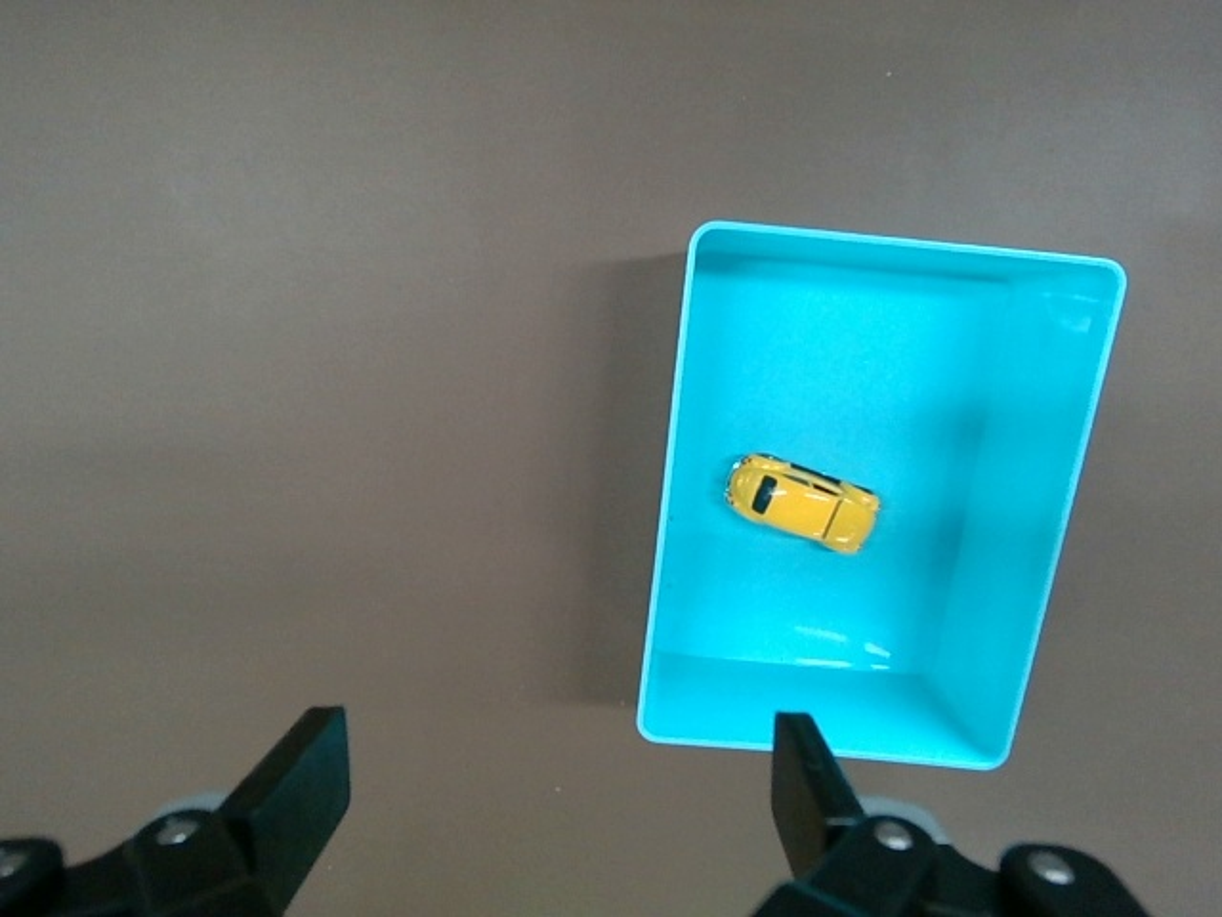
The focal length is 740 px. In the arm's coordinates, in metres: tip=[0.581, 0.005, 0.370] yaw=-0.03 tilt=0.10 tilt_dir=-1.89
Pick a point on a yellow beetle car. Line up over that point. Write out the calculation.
Yellow beetle car: pixel (783, 495)
Where the gripper would land: (609, 436)
Error right in the picture ≈ 0.117 m
Error up in the picture ≈ -0.035 m
Picture right, in the arm's axes = (cos(yaw), sin(yaw)) = (cos(-0.03), sin(-0.03)) = (1.000, -0.030)
Picture up, in the arm's axes = (-sin(yaw), cos(yaw)) = (0.030, 1.000)
Move = error right × picture right + error up × picture up = 0.117 × (1.000, -0.030) + (-0.035) × (0.030, 1.000) = (0.116, -0.039) m
New position = tip + move = (0.581, 0.005) + (0.116, -0.039) = (0.697, -0.034) m
Length of the move = √(0.116² + (-0.039)²) = 0.122 m
Lined up before the move (within 0.02 m)? 0.122 ≥ 0.02, so no
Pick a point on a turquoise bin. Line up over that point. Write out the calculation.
Turquoise bin: pixel (927, 373)
Where the gripper would land: (609, 436)
Error right in the picture ≈ 0.220 m
Error up in the picture ≈ 0.044 m
Picture right, in the arm's axes = (cos(yaw), sin(yaw)) = (cos(-0.03), sin(-0.03)) = (1.000, -0.030)
Picture up, in the arm's axes = (-sin(yaw), cos(yaw)) = (0.030, 1.000)
Move = error right × picture right + error up × picture up = 0.220 × (1.000, -0.030) + 0.044 × (0.030, 1.000) = (0.221, 0.037) m
New position = tip + move = (0.581, 0.005) + (0.221, 0.037) = (0.802, 0.042) m
Length of the move = √(0.221² + 0.037²) = 0.224 m
Lined up before the move (within 0.02 m)? 0.224 ≥ 0.02, so no
